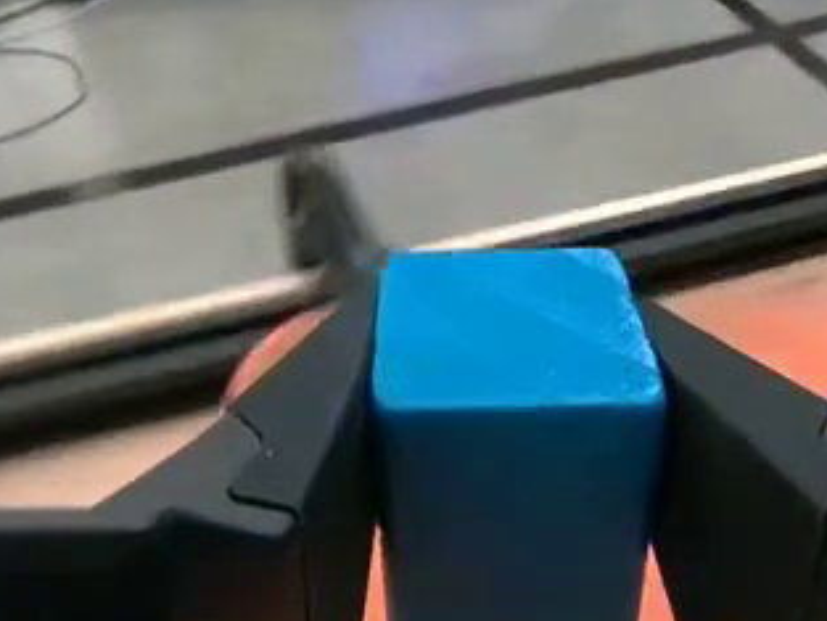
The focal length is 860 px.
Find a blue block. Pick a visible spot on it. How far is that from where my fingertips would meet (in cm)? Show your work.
Where the fingertips would meet: at (497, 353), depth ≈ 11.0 cm
Blue block: at (516, 384), depth ≈ 8.6 cm
Ahead = object depth − fingertip depth = 8.6 − 11.0 = -2.4 cm
Right of the fingertips ≈ 0.0 cm
Down from the fingertips ≈ -0.1 cm
Distance = √(ahead² + right² + down²) = √((-2.4)² + 0.0² + (-0.1)²) = 2.4 cm
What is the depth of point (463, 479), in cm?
8.7
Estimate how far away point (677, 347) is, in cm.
9.3
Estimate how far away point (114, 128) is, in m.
1.884
